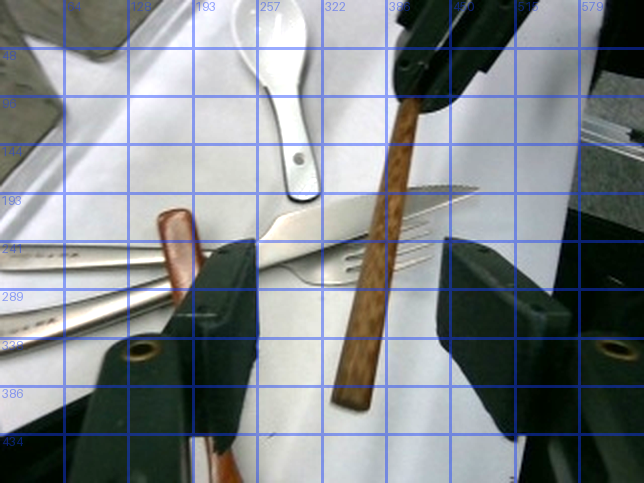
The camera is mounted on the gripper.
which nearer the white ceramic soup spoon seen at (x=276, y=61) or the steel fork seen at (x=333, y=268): steel fork
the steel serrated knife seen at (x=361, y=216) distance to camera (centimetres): 20
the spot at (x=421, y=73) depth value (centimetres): 13
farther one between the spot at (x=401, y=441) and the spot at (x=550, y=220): spot at (x=550, y=220)
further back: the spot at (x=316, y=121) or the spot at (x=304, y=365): spot at (x=316, y=121)
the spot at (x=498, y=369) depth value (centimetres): 8
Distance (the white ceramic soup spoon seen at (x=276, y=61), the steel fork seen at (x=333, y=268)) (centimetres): 13
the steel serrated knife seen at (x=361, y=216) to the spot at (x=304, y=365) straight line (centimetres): 7
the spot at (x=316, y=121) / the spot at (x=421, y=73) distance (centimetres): 11
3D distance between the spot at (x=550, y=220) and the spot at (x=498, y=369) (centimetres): 18
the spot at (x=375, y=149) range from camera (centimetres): 24
